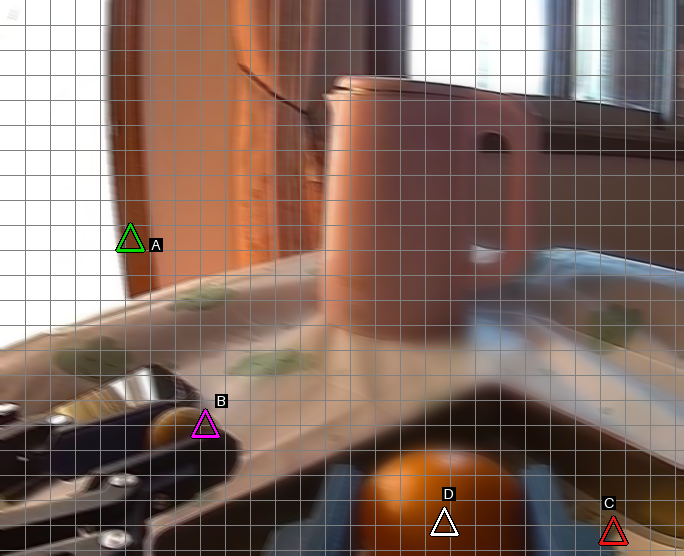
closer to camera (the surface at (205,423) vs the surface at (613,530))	the surface at (205,423)
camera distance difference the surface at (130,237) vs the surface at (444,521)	97.3 centimeters
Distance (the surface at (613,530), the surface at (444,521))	17.4 centimeters
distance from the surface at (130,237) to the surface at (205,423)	99.3 centimeters
